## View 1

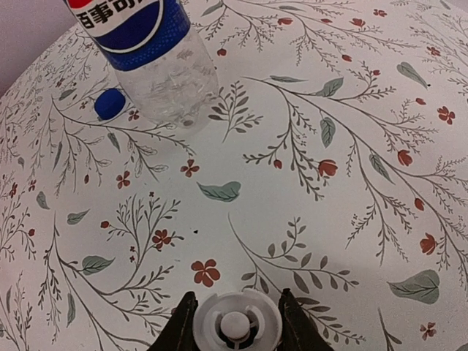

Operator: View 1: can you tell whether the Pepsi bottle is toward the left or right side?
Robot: Left.
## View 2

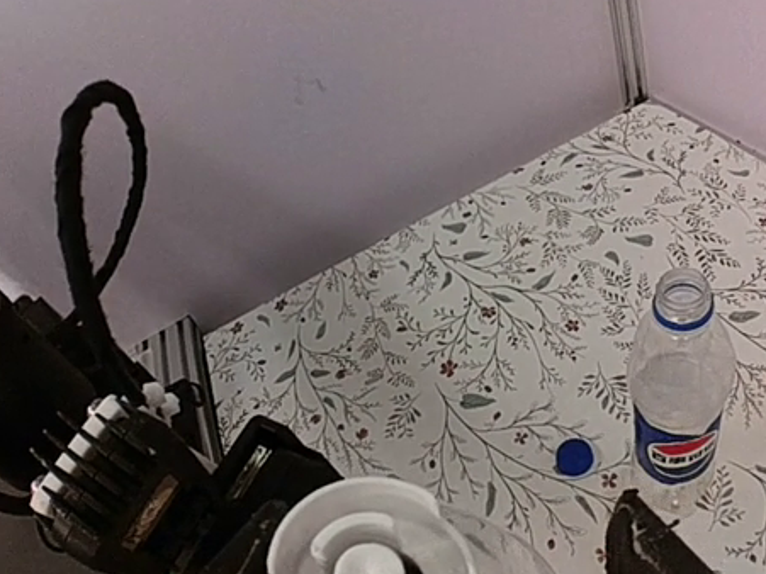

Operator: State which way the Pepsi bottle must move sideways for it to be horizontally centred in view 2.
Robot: Left.
